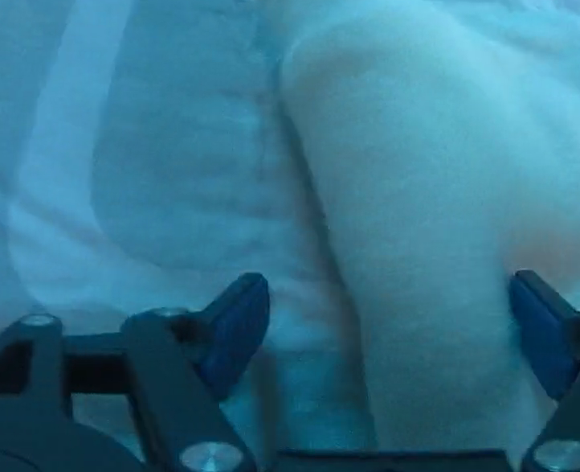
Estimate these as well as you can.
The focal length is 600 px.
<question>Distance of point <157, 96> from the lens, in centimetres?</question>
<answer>20.8 centimetres</answer>
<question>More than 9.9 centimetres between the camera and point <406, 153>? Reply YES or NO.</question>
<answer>YES</answer>
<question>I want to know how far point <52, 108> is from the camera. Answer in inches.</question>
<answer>7.7 inches</answer>
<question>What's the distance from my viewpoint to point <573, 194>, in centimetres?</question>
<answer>17.4 centimetres</answer>
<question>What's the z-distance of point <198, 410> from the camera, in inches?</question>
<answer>3.0 inches</answer>
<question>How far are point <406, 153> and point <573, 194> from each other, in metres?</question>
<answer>0.059 metres</answer>
